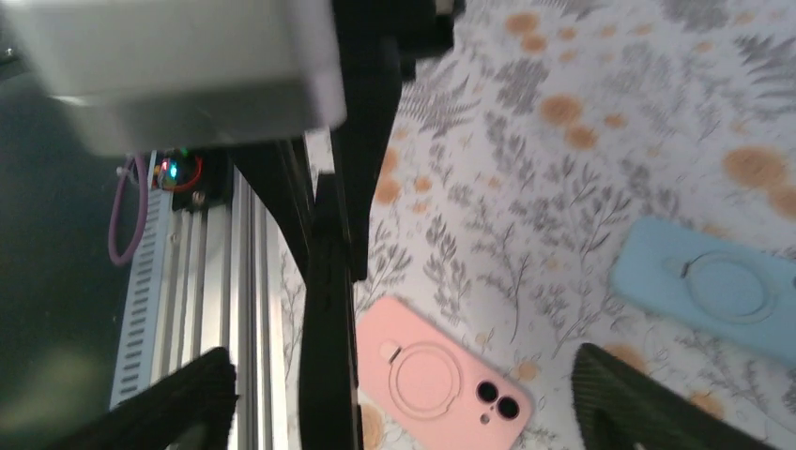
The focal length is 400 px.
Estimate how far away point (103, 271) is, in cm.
44.4
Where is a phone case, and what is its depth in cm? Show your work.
Position in the image: (423, 379)
Edge pixels: (403, 427), (461, 347)
Apparent span = √((461 − 403)² + (427 − 347)²) = 99 px
Actual span ≈ 7.4 cm
Distance = focal length × actual span / apparent span = 400 × 7.4 / 99 = 29.9 cm
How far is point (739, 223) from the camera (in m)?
0.328
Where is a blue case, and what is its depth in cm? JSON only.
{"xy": [692, 277], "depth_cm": 30.5}
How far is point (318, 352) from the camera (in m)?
0.099
